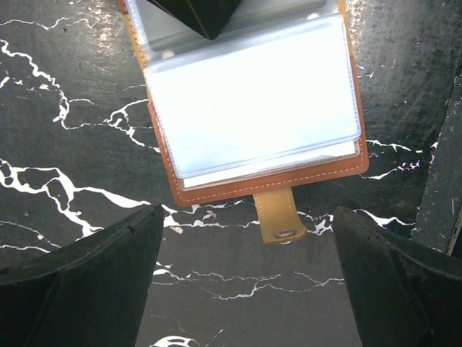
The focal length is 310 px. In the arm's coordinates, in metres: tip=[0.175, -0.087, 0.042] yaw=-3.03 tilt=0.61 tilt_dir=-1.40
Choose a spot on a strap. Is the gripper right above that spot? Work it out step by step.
Strap: pixel (275, 216)
Spot straight below the gripper: (248, 195)
Gap right in the image ≈ 0.015 m
Gap up in the image ≈ -0.011 m
Image right, in the arm's axes = (cos(yaw), sin(yaw)) = (cos(-3.03), sin(-3.03)) = (-0.994, -0.111)
Image up, in the arm's axes = (-sin(yaw), cos(yaw)) = (0.111, -0.994)
Move = gap right · image right + gap up · image up = 0.015 · (-0.994, -0.111) + (-0.011) · (0.111, -0.994) = (-0.016, 0.009) m
Target = tip + move = (0.175, -0.087) + (-0.016, 0.009) = (0.159, -0.078) m
Length of the move = √((-0.016)² + 0.009²) = 0.018 m
Lined up (within 0.02 m)? 0.018 < 0.02, so yes
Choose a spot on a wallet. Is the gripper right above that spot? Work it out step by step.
Wallet: pixel (255, 111)
Spot straight below the gripper: (248, 195)
Gap right in the image ≈ 0.004 m
Gap up in the image ≈ 0.047 m
Image right, in the arm's axes = (cos(yaw), sin(yaw)) = (cos(-3.03), sin(-3.03)) = (-0.994, -0.111)
Image up, in the arm's axes = (-sin(yaw), cos(yaw)) = (0.111, -0.994)
Move = gap right · image right + gap up · image up = 0.004 · (-0.994, -0.111) + 0.047 · (0.111, -0.994) = (0.001, -0.047) m
Target = tip + move = (0.175, -0.087) + (0.001, -0.047) = (0.176, -0.134) m
Length of the move = √(0.001² + (-0.047)²) = 0.047 m
Lined up (within 0.02 m)? 0.047 ≥ 0.02, so no
